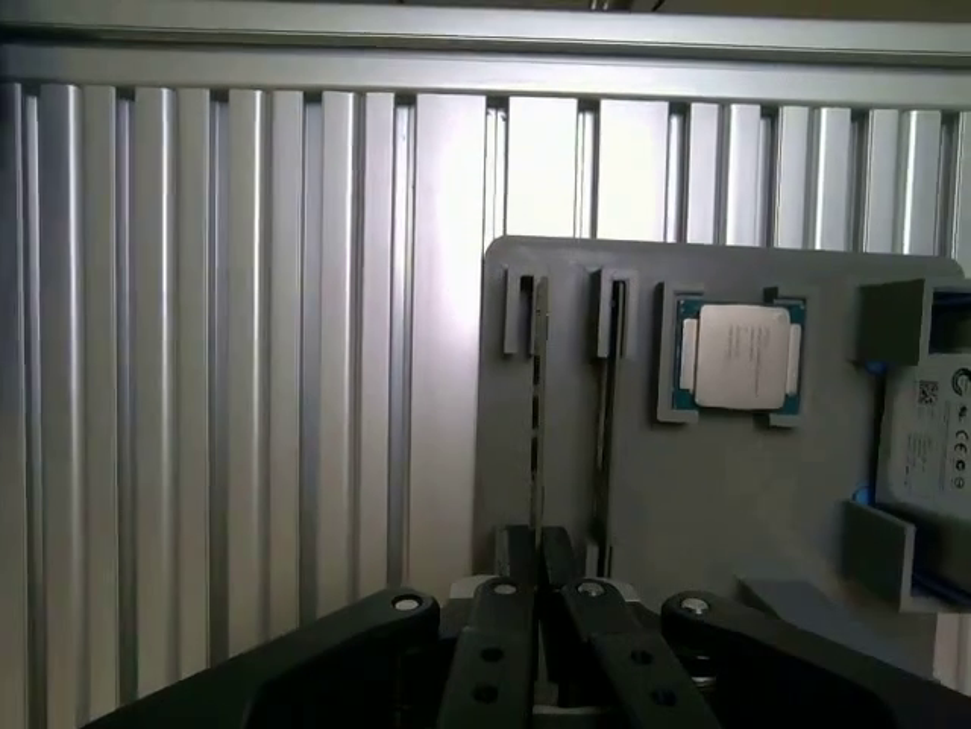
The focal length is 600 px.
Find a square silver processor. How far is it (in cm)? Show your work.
Pixel: (744, 372)
Opposite edges: (743, 306), (743, 409)
Size in the image = 409 - 306 = 103 px
True size ≈ 4.2 cm
Depth = focal length · true size / size in the image = 600 · 4.2 / 103 = 24.5 cm
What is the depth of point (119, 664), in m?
0.260
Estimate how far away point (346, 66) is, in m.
0.256
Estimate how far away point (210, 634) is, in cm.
26.1
